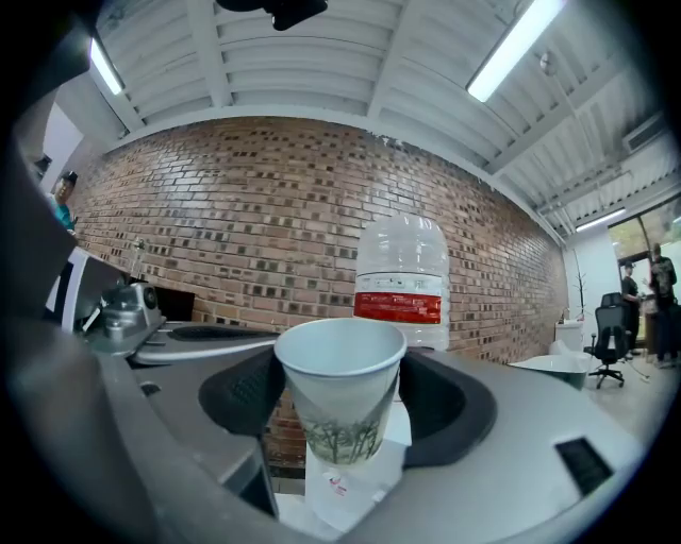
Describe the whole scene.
A gripper holds a pale paper cup with a printed plant design in front of a large clear bottle with a red and white label. Behind them is a brick wall under a white ceiling with long lights. On the right, people stand near a black office chair by a large window.
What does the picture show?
A gripper's fisheye camera view shows a paper cup held between two dark jaws, with a large clear bottle and a brick wall behind it.
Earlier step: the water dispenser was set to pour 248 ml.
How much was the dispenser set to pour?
248 ml
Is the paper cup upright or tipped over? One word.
Upright
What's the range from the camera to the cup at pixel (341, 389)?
0.057 metres.
